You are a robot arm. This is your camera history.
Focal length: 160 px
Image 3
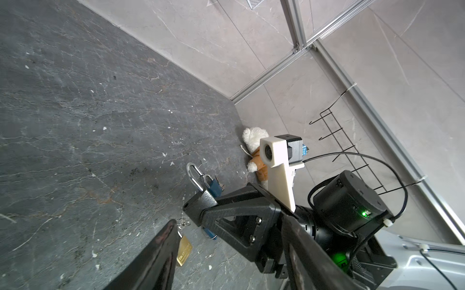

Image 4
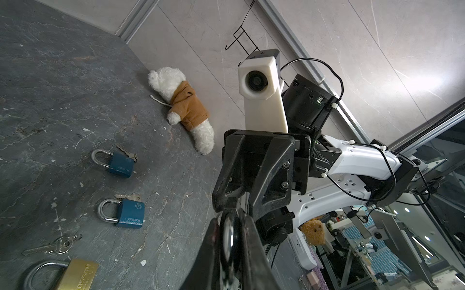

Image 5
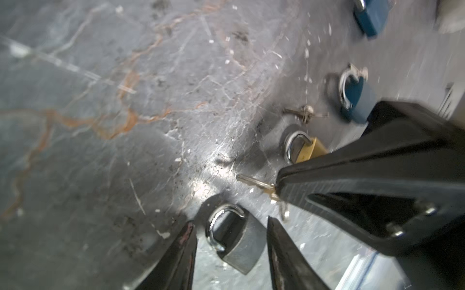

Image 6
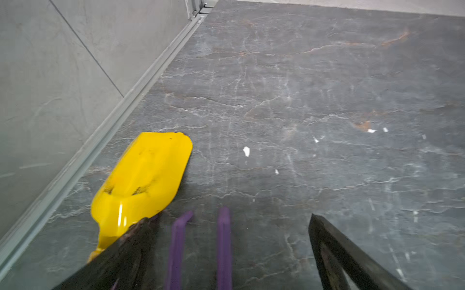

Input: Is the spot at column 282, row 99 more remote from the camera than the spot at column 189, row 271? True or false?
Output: true
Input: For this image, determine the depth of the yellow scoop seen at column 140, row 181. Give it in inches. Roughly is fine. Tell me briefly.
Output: About 5 in from the camera.
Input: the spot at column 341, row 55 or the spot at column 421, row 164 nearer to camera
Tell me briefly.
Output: The spot at column 421, row 164.
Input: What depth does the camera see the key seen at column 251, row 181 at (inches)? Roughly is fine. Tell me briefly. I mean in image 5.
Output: About 5 in.
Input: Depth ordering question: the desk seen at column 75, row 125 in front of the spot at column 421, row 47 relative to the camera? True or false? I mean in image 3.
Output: true
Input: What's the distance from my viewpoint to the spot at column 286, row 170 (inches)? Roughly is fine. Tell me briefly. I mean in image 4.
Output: 6 in from the camera.
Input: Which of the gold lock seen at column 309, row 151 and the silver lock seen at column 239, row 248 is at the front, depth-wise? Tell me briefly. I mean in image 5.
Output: The silver lock is nearer.
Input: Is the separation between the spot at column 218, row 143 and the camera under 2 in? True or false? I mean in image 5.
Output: false
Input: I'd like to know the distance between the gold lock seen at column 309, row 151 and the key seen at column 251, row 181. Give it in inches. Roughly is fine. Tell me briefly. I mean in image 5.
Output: I'd say 2 in.
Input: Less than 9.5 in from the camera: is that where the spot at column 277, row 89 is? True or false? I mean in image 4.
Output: true
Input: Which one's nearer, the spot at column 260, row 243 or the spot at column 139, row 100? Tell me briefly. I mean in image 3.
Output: The spot at column 260, row 243 is nearer the lens.
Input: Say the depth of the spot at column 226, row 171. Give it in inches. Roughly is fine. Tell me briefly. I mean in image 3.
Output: Looks like 20 in.
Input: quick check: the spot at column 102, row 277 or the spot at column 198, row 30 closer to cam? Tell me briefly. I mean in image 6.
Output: the spot at column 102, row 277
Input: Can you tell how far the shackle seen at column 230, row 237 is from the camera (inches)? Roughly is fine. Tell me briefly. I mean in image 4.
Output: It's 3 in away.
